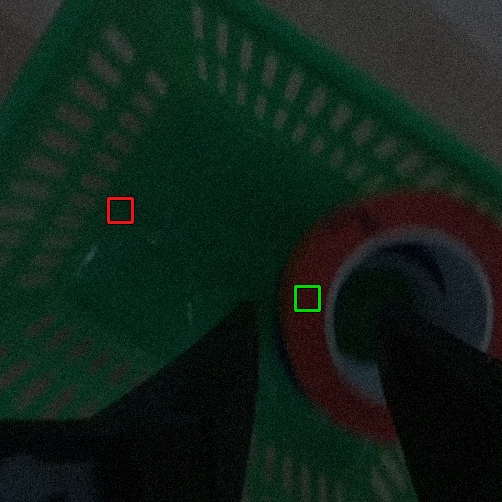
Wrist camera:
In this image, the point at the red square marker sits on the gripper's left.
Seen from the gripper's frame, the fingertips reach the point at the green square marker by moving 0.5cm left, 0.7cm up and 0.1cm forward.
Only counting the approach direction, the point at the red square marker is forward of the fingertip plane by 5.1cm.
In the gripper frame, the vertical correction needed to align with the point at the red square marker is 1.5cm up.
